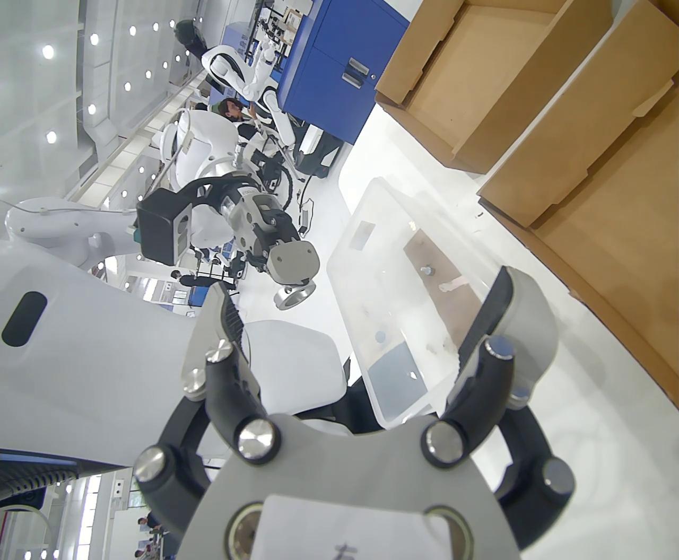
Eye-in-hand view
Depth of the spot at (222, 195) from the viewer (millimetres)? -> 299 millimetres
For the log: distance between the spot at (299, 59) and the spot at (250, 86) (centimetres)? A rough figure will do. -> 117 centimetres
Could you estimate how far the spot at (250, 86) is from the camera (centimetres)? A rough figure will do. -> 191 centimetres
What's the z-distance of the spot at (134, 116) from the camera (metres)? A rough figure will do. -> 4.82 metres
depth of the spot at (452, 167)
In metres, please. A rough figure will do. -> 0.33 metres
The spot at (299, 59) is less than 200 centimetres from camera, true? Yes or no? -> yes
